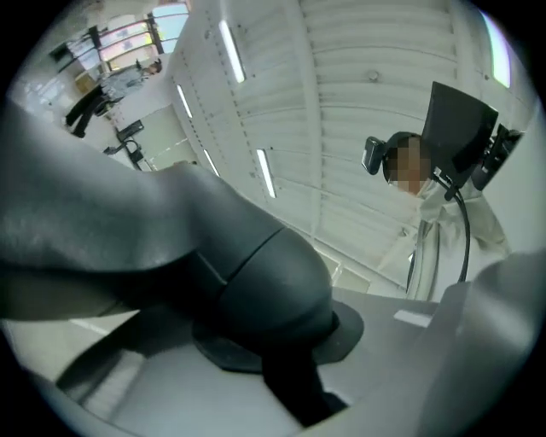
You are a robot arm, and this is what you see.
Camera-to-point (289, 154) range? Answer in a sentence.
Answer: From the viewpoint of this photo, point (289, 154) is 7.5 ft away.
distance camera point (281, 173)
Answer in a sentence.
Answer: The distance between the lens and point (281, 173) is 9.0 ft.
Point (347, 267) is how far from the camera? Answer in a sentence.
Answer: From the viewpoint of this photo, point (347, 267) is 9.0 ft away.
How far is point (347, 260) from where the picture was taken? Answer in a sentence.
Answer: Along the camera's viewing axis, point (347, 260) is 9.2 ft out.
